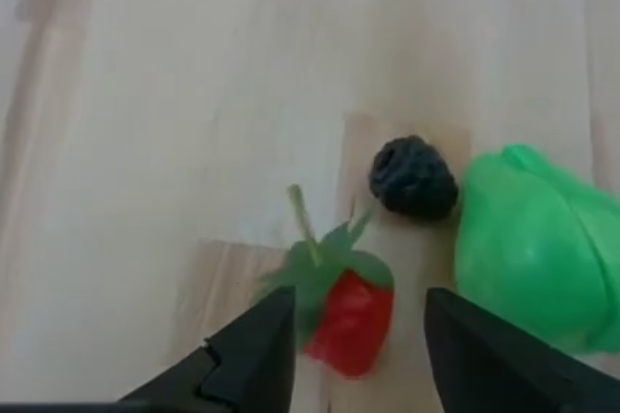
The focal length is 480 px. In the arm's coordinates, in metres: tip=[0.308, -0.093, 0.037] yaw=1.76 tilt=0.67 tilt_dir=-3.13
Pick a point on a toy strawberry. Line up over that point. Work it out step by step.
Toy strawberry: at (346, 312)
Where the gripper would land: (338, 321)
Gap right in the picture ≈ 0.003 m
Gap up in the picture ≈ 0.004 m
Picture right, in the arm's axes = (cos(yaw), sin(yaw)) = (cos(1.76), sin(1.76)) = (-0.188, 0.982)
Picture up, in the arm's axes = (-sin(yaw), cos(yaw)) = (-0.982, -0.188)
Move = gap right · picture right + gap up · picture up = 0.003 · (-0.188, 0.982) + 0.004 · (-0.982, -0.188) = (-0.004, 0.002) m
Goal = tip + move = (0.308, -0.093) + (-0.004, 0.002) = (0.304, -0.091) m
Length of the move = √((-0.004)² + 0.002²) = 0.004 m
Already lined up (within 0.02 m)? 0.004 < 0.02, so yes
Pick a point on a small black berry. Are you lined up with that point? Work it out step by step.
Small black berry: at (414, 180)
Where the gripper would land: (338, 321)
Gap right in the picture ≈ 0.025 m
Gap up in the picture ≈ 0.046 m
Picture right, in the arm's axes = (cos(yaw), sin(yaw)) = (cos(1.76), sin(1.76)) = (-0.188, 0.982)
Picture up, in the arm's axes = (-sin(yaw), cos(yaw)) = (-0.982, -0.188)
Move = gap right · picture right + gap up · picture up = 0.025 · (-0.188, 0.982) + 0.046 · (-0.982, -0.188) = (-0.050, 0.016) m
Goal = tip + move = (0.308, -0.093) + (-0.050, 0.016) = (0.258, -0.077) m
Length of the move = √((-0.050)² + 0.016²) = 0.052 m
Lined up (within 0.02 m)? 0.052 ≥ 0.02, so no
